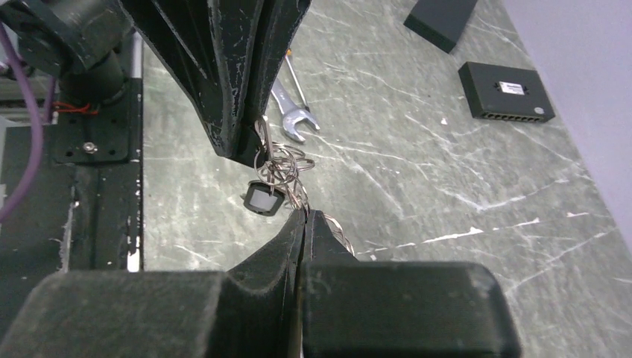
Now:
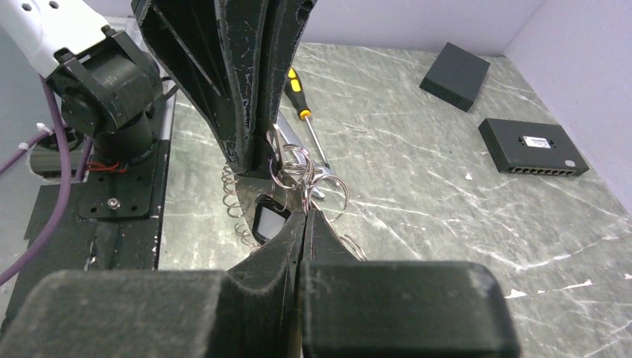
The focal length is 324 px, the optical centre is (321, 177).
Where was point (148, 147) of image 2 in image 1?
[120, 87]
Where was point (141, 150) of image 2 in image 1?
[112, 90]
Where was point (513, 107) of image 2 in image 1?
[494, 49]
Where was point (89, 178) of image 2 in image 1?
[59, 120]
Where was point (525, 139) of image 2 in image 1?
[501, 84]
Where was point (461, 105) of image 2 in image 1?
[444, 46]
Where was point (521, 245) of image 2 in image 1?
[484, 187]
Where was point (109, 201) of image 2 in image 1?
[85, 145]
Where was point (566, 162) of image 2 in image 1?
[535, 109]
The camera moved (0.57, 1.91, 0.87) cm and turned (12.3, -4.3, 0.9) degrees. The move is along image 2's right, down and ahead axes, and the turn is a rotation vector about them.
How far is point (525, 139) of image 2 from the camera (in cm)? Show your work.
Same point in image 1: (501, 84)
Lens distortion: small
Without the rotation = (501, 84) rotated by (-12.3, 4.3, -0.9) degrees = (525, 151)
Disparity in y = 151 - 139 = 12 px
Pixels from centre = 151 - 177 = -26 px
Depth = (focal length × move down - pixels from centre × move ahead) / disparity = (324 × 1.91 - (-26) × 0.87) / 12 = (618.84 - (-22.62)) / 12 = 641.46 / 12 = 53.5 cm
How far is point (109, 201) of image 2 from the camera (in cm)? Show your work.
Same point in image 1: (85, 145)
Lens distortion: small
Without the rotation = (85, 145) rotated by (-12.3, 4.3, -0.9) degrees = (120, 218)
Disparity in y = 218 - 201 = 17 px
Pixels from centre = 218 - 177 = 41 px
Depth = (focal length × move down - pixels from centre × move ahead) / disparity = (324 × 1.91 - 41 × 0.87) / 17 = (618.84 - 35.67) / 17 = 583.17 / 17 = 34.3 cm
